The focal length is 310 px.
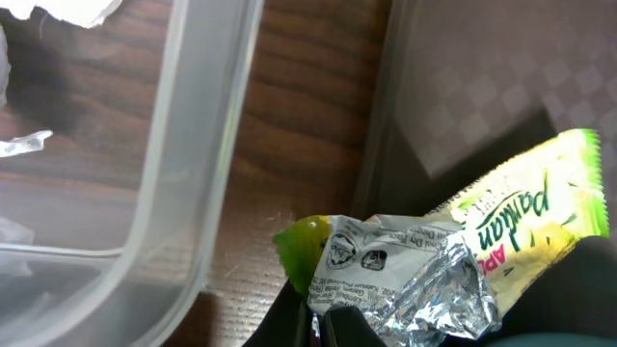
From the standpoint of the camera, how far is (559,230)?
123 mm

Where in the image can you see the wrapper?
(463, 255)

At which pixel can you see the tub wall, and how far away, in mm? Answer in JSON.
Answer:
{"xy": [193, 145], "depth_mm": 127}

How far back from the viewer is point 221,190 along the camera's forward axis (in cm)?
12.9

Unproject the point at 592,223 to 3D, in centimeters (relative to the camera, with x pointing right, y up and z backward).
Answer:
(11.4, -2.0, -12.6)

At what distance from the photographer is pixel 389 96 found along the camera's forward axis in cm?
13.6

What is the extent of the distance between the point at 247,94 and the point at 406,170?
7.5 cm

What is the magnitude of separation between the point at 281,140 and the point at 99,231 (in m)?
0.081

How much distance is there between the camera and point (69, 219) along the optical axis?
12.0cm

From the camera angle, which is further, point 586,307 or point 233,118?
point 586,307

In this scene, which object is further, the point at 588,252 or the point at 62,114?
the point at 588,252

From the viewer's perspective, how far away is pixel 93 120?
0.121 m

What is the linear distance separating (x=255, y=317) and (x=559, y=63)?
181 mm

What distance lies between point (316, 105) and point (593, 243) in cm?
15.0

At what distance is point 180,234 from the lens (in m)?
0.127

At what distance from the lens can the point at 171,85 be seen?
125mm

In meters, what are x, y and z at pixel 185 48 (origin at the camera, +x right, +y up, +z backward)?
(-0.050, 0.050, -0.125)

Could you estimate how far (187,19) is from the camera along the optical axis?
0.409ft
